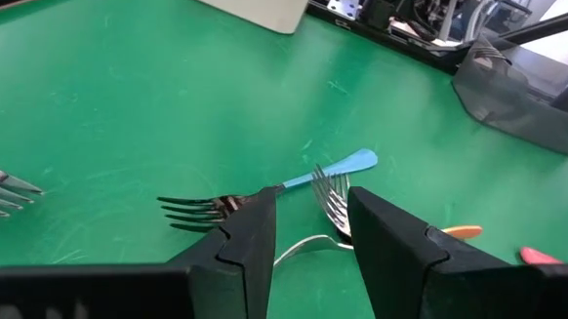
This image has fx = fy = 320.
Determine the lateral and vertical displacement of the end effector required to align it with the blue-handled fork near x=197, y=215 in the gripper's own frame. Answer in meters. Left by 0.065 meters and down by 0.053 meters.
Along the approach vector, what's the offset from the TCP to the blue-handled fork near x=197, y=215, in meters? 0.075 meters.
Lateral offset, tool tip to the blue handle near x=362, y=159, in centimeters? Right by 6.2 centimeters.
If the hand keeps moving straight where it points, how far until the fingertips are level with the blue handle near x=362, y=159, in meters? 0.174 meters.
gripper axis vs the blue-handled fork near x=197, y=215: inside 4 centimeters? No.
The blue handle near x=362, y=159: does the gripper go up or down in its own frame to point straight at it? Down.
